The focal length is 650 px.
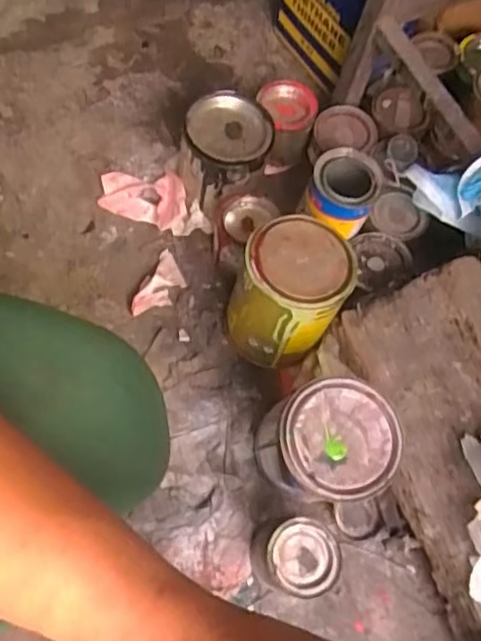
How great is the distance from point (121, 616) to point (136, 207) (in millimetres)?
578

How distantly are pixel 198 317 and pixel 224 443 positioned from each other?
0.140m

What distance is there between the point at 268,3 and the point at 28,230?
0.460 m

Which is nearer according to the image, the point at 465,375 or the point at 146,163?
the point at 465,375

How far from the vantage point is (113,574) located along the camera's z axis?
0.242 metres

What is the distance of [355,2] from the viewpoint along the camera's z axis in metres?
0.705

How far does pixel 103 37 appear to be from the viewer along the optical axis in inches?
33.13

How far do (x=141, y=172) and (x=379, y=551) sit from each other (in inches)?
19.29

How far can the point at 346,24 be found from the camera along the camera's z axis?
0.735m

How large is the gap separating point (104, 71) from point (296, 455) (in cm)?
56.5

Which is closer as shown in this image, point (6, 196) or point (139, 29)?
point (6, 196)

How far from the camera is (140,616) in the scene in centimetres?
23.8

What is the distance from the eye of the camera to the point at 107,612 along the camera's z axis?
0.779ft

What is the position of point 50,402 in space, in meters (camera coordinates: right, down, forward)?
(-0.097, 0.042, 0.326)

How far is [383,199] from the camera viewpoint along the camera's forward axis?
0.721 m

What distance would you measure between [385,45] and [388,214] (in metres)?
0.176

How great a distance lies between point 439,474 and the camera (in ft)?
1.958

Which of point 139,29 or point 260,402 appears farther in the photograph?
point 139,29

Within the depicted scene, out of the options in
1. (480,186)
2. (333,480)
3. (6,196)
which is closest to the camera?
(333,480)

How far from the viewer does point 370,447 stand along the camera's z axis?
55.7 centimetres

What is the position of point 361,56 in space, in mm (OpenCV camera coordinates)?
(128, -282, 693)

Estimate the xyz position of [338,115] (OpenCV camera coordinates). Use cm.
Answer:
(11.1, -23.5, 74.5)

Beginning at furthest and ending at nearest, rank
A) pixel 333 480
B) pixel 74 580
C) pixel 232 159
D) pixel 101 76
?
pixel 101 76 → pixel 232 159 → pixel 333 480 → pixel 74 580
